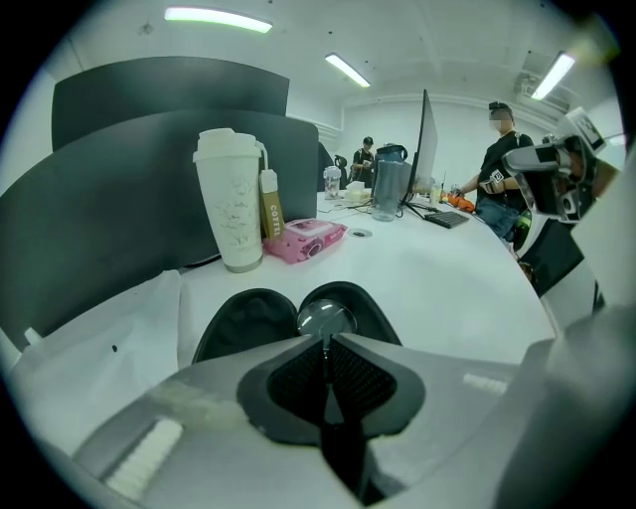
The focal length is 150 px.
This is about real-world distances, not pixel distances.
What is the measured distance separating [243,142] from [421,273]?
0.322 metres

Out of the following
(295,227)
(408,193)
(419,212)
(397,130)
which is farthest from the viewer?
(397,130)

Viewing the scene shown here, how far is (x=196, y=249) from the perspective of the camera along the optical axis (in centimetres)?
21.1

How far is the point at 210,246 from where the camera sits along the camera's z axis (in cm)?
22.8

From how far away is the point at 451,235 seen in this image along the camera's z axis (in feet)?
1.382

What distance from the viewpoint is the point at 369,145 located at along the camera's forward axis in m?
2.468

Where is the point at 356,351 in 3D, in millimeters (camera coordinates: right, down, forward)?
(20, 54, 78)

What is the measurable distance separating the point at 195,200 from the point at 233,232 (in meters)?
0.093

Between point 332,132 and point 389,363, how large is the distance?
14.503 ft

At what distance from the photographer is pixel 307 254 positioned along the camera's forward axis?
257 mm

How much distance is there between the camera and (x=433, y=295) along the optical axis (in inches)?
7.35

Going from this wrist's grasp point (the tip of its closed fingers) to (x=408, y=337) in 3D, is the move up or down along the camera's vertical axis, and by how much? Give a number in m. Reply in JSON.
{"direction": "down", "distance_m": 0.031}

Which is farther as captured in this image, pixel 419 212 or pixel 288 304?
pixel 419 212

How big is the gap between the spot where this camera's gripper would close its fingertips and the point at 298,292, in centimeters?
9.2

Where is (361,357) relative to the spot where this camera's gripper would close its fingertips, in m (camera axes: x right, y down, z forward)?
(0.013, 0.000, -0.039)

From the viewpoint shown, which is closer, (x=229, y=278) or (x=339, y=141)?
(x=229, y=278)

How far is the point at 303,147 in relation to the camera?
273 mm

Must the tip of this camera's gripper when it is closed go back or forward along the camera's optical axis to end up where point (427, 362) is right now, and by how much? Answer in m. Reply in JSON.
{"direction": "back", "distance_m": 0.055}

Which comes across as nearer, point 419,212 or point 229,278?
point 229,278

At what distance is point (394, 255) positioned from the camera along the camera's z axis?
28.5cm

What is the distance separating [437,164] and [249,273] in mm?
3580

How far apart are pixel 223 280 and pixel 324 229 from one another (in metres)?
0.205

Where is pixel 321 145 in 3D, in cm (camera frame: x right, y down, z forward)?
(-0.7, -92.0, 105.3)

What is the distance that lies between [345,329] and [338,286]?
43 millimetres

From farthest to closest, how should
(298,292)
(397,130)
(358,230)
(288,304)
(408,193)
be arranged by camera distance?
(397,130) → (408,193) → (358,230) → (298,292) → (288,304)

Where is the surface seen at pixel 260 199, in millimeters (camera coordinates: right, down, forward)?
(-86, -83, 193)

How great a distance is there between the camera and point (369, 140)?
2.422 m
